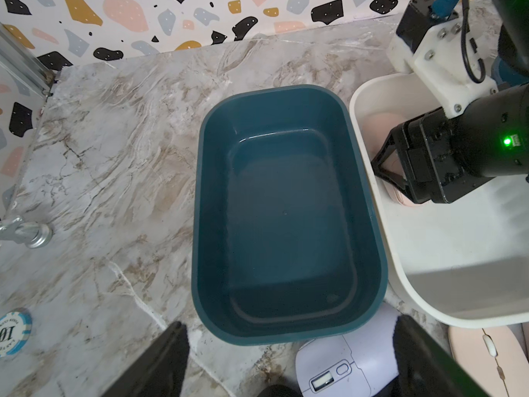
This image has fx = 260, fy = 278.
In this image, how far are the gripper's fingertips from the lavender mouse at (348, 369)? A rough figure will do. 15 centimetres.
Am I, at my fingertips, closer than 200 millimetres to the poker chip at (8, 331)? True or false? False.
